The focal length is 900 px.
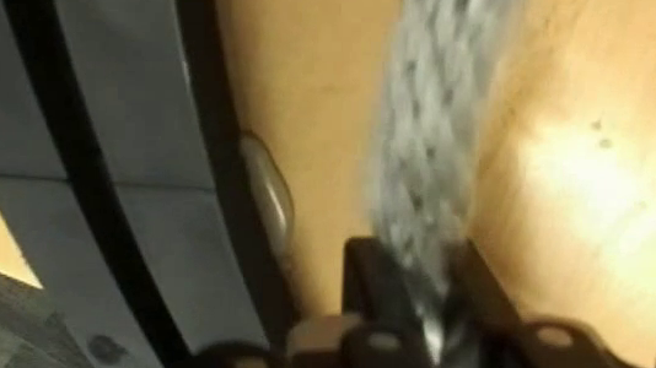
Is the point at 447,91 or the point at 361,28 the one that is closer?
the point at 447,91

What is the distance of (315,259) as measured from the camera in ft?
0.777

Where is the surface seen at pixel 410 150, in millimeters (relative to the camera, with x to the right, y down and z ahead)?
(14, -5, 154)

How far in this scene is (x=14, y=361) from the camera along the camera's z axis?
2.166 metres

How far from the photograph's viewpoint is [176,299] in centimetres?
23.1

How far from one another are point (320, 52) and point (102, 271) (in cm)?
8.4

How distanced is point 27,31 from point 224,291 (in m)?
0.077

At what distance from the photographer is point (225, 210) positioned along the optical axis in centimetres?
20.7

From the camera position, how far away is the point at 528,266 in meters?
0.296

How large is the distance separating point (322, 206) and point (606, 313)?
0.126 meters

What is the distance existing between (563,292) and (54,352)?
1.969 meters

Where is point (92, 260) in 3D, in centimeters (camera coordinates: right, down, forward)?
(-6.1, 2.0, 22.9)

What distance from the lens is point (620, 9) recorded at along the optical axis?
0.760 ft

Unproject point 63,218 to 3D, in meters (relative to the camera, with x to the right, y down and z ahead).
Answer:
(-0.066, 0.009, 0.221)

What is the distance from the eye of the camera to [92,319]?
0.807ft

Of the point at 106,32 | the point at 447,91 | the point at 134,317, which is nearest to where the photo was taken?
the point at 447,91

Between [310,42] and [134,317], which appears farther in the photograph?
[134,317]

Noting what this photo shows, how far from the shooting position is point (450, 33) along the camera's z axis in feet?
0.482

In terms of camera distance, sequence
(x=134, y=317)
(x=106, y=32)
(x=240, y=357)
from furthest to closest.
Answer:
(x=134, y=317)
(x=106, y=32)
(x=240, y=357)

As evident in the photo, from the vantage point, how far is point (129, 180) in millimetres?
207

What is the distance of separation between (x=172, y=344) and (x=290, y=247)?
0.047 meters

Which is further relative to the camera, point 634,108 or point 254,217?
point 634,108

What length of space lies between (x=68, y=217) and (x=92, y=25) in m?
0.060
